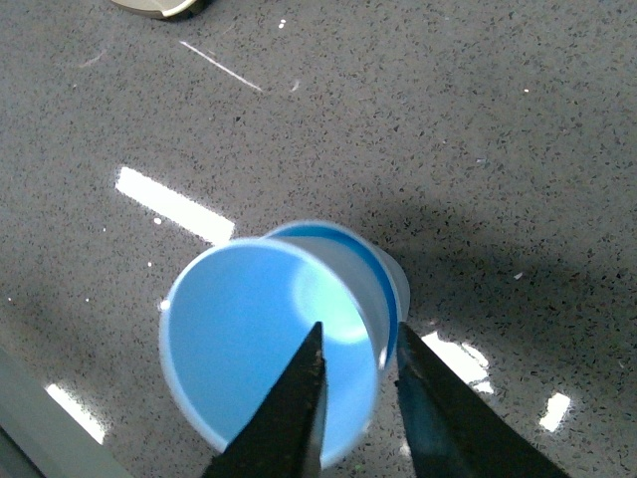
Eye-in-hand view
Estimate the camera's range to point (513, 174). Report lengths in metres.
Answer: 0.209
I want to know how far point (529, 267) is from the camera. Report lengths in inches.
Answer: 8.0
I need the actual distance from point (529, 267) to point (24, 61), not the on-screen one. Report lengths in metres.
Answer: 0.483
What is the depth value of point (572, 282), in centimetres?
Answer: 19.6
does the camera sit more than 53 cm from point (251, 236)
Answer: no
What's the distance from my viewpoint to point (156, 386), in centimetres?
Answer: 30.3
